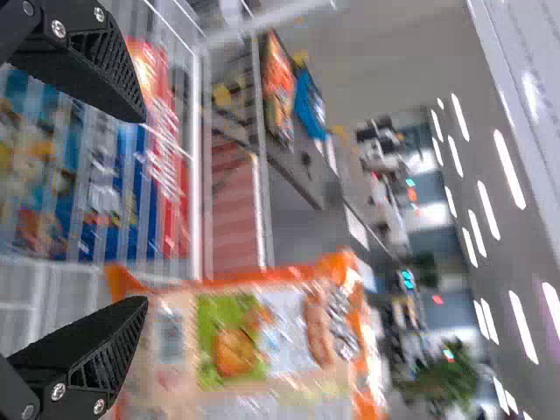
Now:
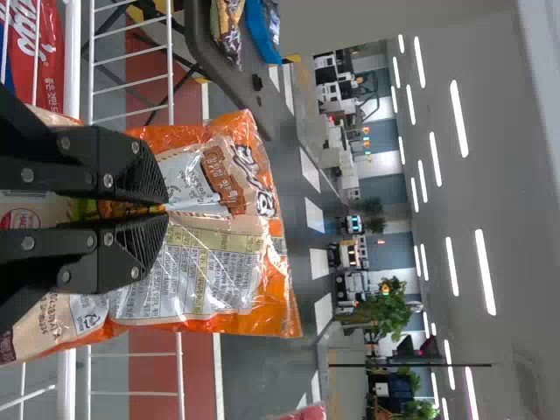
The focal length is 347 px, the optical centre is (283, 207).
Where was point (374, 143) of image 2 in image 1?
[419, 195]
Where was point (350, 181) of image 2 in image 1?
[399, 236]
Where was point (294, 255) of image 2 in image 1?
hidden
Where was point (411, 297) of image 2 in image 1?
[477, 359]
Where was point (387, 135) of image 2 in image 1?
[432, 186]
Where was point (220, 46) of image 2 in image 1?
[276, 136]
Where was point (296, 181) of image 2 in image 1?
[345, 241]
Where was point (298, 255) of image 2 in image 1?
hidden
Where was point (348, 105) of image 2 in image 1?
[391, 161]
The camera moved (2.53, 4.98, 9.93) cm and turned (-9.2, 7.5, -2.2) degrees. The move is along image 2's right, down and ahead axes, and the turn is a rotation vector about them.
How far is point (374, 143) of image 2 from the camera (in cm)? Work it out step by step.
Match in image 1: (419, 195)
Lens distortion: small
Corrected for the turn = (419, 195) rotated by (9.2, -7.5, 2.2) degrees = (372, 144)
Shift in x = 372 - 374 = -2 px, too small to triangulate
Depth ≈ 769.9 cm
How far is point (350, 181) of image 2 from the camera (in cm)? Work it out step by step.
Match in image 1: (399, 236)
Lens distortion: small
Corrected for the turn = (399, 236) rotated by (9.2, -7.5, 2.2) degrees = (350, 183)
Shift in y = 183 - 181 = 2 px, too small to triangulate
Depth ≈ 772.3 cm
